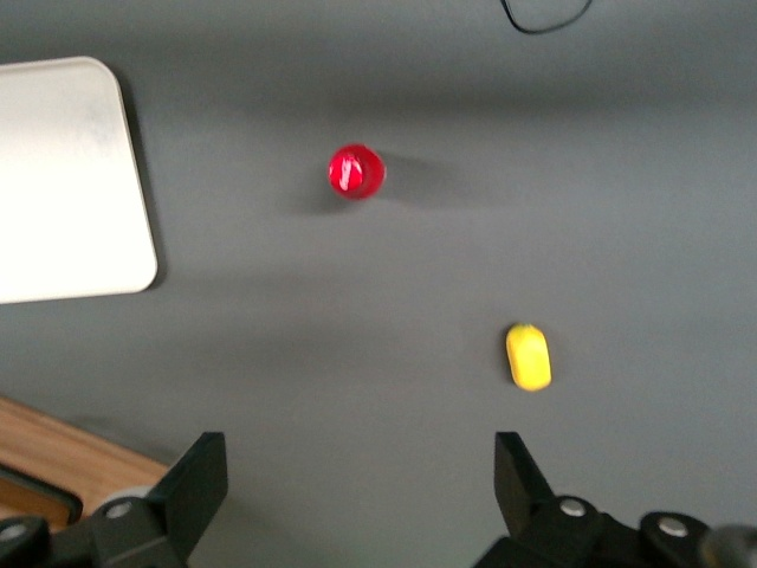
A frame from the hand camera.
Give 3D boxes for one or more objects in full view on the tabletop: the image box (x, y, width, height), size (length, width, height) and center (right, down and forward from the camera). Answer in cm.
1. red cylindrical object: [328, 144, 58, 56]; [4.1, 4.1, 18.4]; [-1.4, -10.7, 43.7] cm
2. yellow plastic object: [506, 323, 45, 69]; [7.8, 4.4, 4.2]; [17.9, 8.6, 55.1] cm

